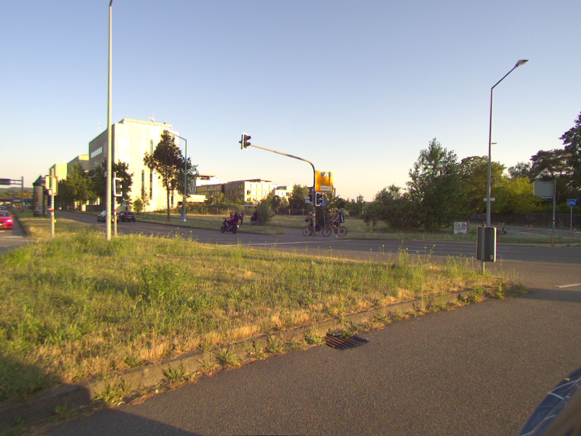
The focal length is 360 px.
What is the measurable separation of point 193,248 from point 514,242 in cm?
1917

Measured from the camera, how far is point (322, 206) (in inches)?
1342

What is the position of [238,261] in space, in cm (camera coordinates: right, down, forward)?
(-133, 106, 905)

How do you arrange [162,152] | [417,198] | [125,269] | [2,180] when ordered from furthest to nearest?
[2,180]
[162,152]
[417,198]
[125,269]

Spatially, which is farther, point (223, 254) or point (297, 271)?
point (223, 254)

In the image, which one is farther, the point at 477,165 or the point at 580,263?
the point at 477,165

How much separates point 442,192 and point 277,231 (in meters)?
14.4

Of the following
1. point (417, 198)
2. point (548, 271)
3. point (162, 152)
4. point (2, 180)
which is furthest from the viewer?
point (2, 180)

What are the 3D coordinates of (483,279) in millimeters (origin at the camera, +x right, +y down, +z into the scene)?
(3931, 1200, 7610)

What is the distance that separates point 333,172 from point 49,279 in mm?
22775

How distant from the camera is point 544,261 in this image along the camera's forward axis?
41.9ft

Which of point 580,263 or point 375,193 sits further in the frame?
point 375,193

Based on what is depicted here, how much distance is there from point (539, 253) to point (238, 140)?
15.8 meters

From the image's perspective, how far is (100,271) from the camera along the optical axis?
711cm

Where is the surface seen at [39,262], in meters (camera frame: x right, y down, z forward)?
(-5.81, 0.99, 8.02)

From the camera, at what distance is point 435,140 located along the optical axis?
31.3 metres

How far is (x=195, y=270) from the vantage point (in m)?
7.57

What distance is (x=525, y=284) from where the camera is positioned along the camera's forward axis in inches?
308

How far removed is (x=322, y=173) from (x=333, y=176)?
111cm

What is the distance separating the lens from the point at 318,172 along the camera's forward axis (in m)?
26.3

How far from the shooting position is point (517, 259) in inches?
521

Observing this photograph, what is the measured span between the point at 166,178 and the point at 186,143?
6141 mm

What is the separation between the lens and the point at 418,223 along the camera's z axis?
34.2 meters
